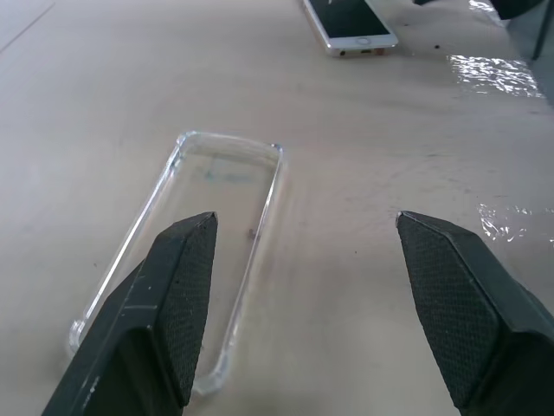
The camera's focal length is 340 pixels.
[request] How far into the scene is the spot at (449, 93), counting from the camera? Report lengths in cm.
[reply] It's roughly 22.4 centimetres from the lens.
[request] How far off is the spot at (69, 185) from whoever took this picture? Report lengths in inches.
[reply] Approximately 6.5 inches.
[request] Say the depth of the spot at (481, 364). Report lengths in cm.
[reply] I'd say 6.1 centimetres.
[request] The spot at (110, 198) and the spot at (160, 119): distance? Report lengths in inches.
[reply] Best guess: 2.3 inches.
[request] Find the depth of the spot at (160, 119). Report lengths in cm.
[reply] 19.5 centimetres, roughly.
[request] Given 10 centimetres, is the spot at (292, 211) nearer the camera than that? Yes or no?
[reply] no
